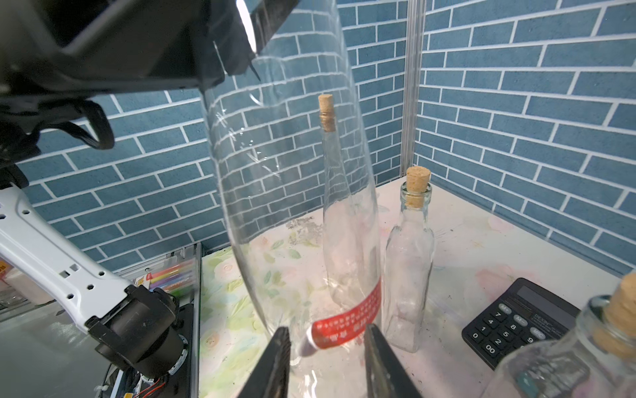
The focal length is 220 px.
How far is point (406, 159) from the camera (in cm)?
80.9
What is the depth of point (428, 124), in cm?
70.7
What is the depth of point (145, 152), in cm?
49.6
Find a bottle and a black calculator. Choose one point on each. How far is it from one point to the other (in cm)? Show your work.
Bottle: pixel (411, 238), depth ≈ 25.5 cm
Black calculator: pixel (528, 315), depth ≈ 34.2 cm
Gap across the image ≈ 24.7 cm
Depth gap = 34.2 − 25.5 = 8.7 cm
Straight-line distance = √(gap across the image² + depth gap²) = √(24.7² + 8.7²) = 26.2 cm
